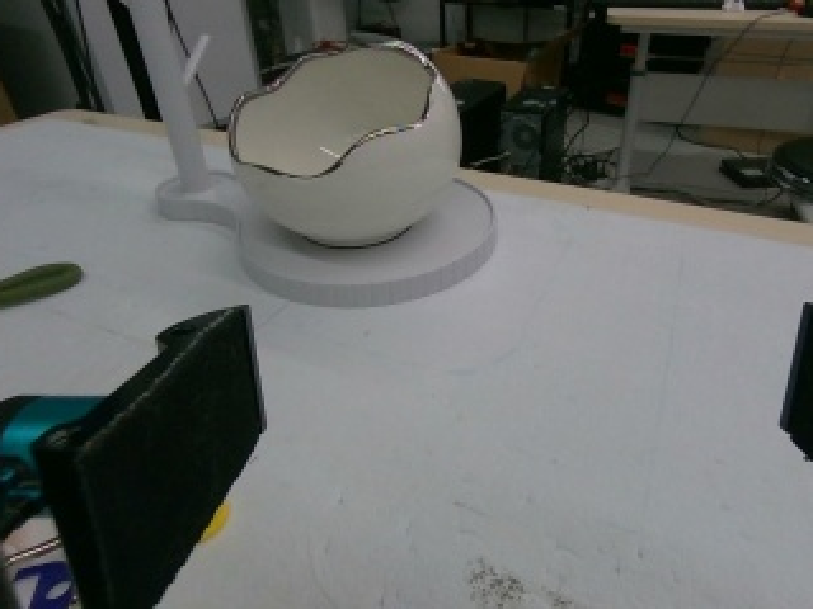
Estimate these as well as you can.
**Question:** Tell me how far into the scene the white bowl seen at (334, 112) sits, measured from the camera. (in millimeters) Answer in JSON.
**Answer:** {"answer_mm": 363}

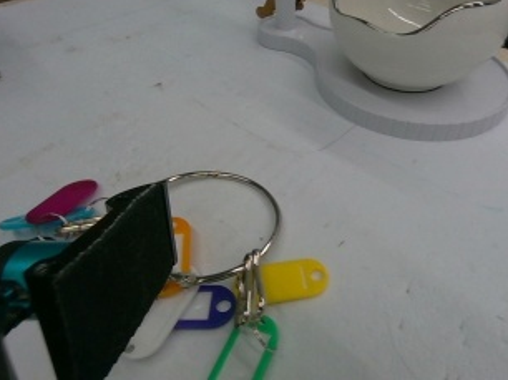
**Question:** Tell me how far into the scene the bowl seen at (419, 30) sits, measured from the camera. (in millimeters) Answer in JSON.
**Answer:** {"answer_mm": 225}

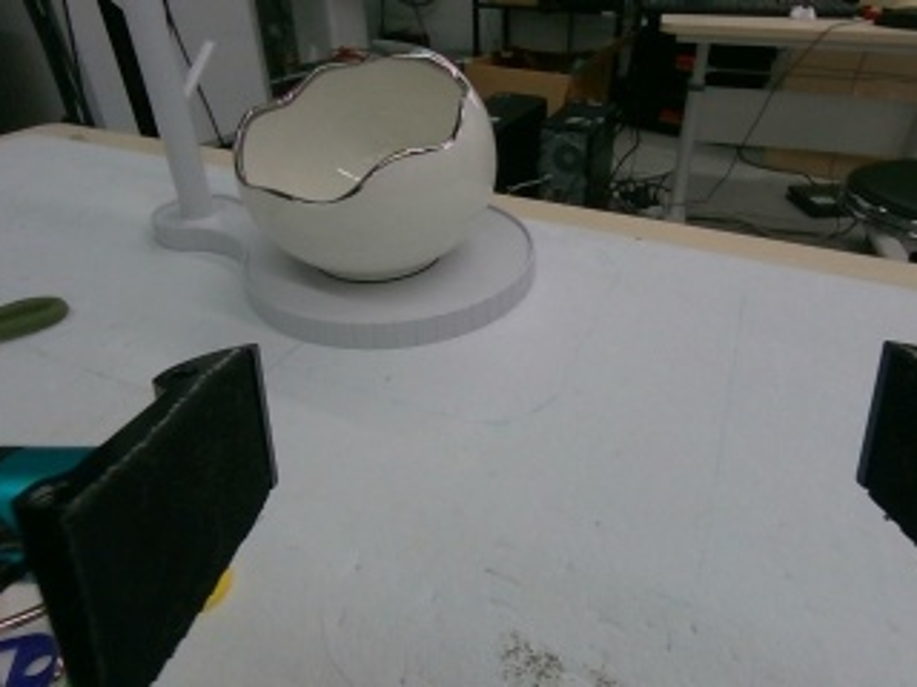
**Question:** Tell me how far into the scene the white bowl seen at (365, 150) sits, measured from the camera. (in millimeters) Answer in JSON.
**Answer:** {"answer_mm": 369}

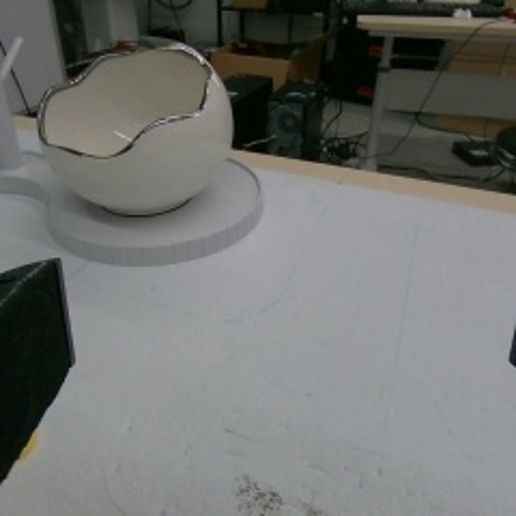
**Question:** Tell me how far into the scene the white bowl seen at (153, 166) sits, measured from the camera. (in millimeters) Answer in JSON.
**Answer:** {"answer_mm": 287}

